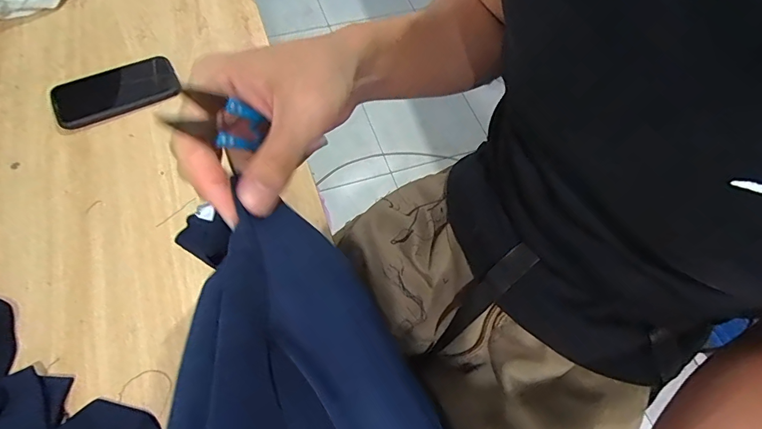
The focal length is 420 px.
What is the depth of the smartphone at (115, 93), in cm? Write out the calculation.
Edge pixels: (53, 111), (176, 74)
True size across the line of sight ≈ 17.2 cm
Size in the image = √((176 − 53)² + (111 − 74)²) = 128 px
Depth = focal length × true size / size in the image = 420 × 17.2 / 128 = 56.4 cm
